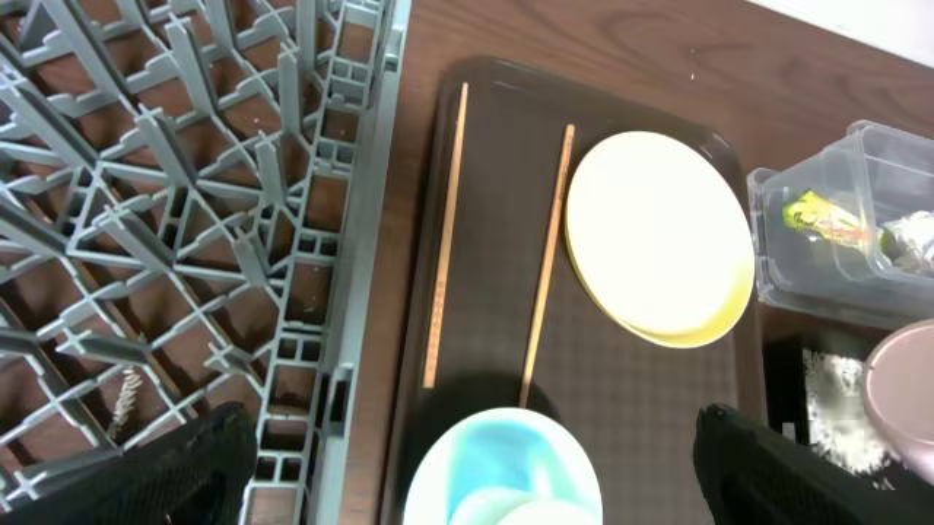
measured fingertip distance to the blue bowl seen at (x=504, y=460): 23.6 cm.
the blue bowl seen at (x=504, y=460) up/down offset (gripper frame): Down 18.0 cm.
